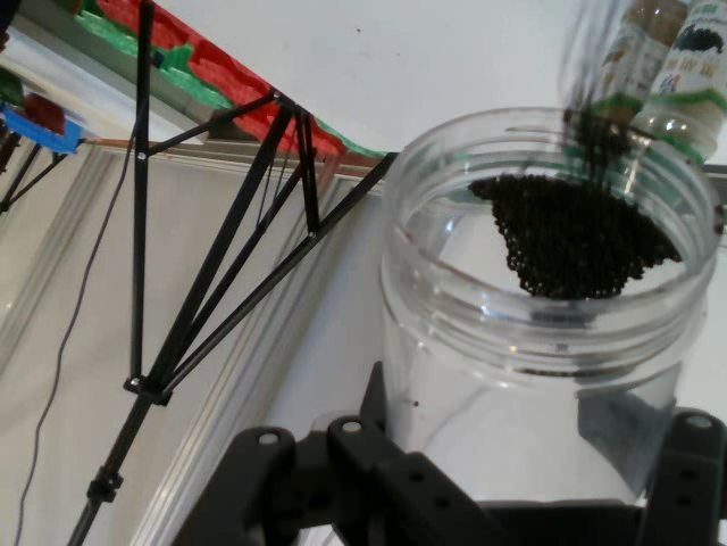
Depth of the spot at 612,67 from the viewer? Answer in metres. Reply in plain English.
Somewhere near 0.348 m.
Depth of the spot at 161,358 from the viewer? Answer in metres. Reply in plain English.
Somewhere near 0.906 m.
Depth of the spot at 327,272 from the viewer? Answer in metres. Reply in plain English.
Somewhere near 1.164 m.
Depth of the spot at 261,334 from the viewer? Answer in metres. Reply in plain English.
Somewhere near 1.151 m.
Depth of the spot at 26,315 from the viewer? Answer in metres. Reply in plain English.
Somewhere near 2.586 m.
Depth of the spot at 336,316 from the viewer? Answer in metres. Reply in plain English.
Somewhere near 1.097 m.
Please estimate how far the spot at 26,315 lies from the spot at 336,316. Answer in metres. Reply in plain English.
Straight line: 1.922 m.
